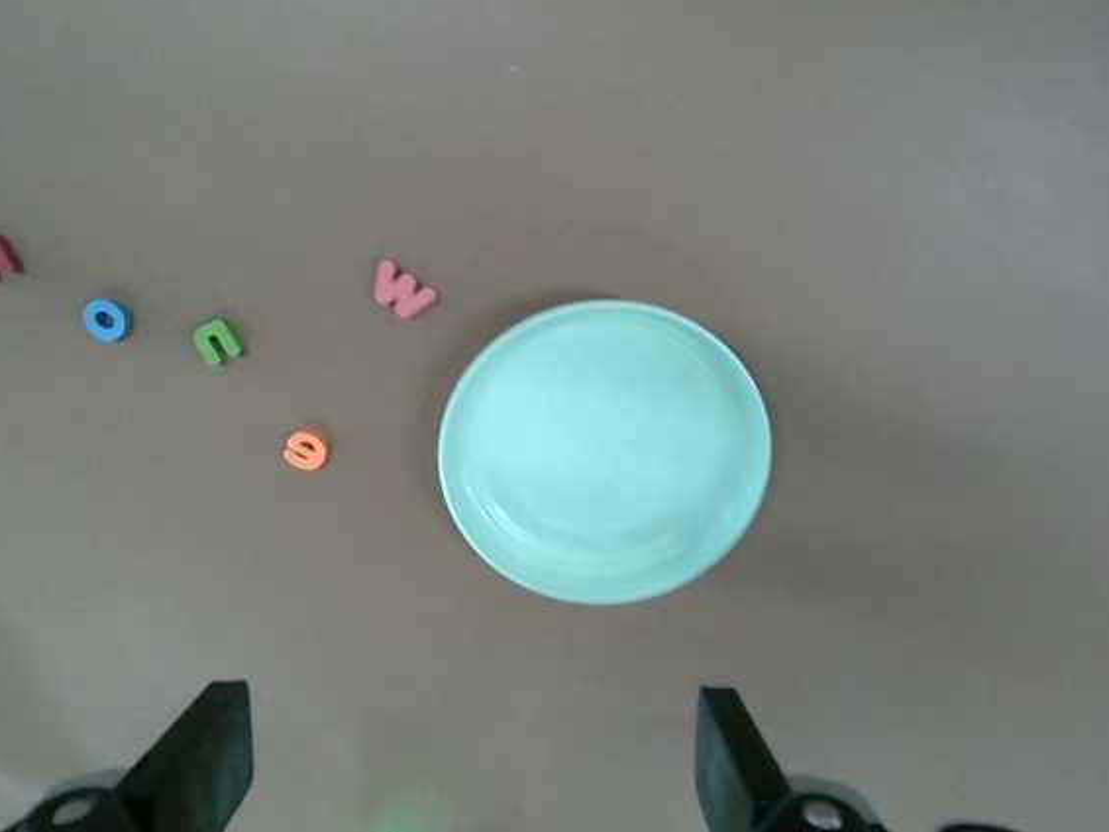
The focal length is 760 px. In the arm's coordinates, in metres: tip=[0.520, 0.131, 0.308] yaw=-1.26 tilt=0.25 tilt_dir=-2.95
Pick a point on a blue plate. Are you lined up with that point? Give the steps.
Blue plate: pixel (607, 428)
Spot straight below the gripper: (520, 348)
Gap right in the image ≈ 0.053 m
Gap up in the image ≈ -0.055 m
Image right, in the arm's axes = (cos(yaw), sin(yaw)) = (cos(-1.26), sin(-1.26)) = (0.306, -0.952)
Image up, in the arm's axes = (-sin(yaw), cos(yaw)) = (0.952, 0.306)
Move = gap right × image right + gap up × image up = 0.053 × (0.306, -0.952) + (-0.055) × (0.952, 0.306) = (-0.036, -0.067) m
New position = tip + move = (0.520, 0.131) + (-0.036, -0.067) = (0.484, 0.064) m
Length of the move = √((-0.036)² + (-0.067)²) = 0.076 m
Lined up (within 0.02 m)? 0.076 ≥ 0.02, so no
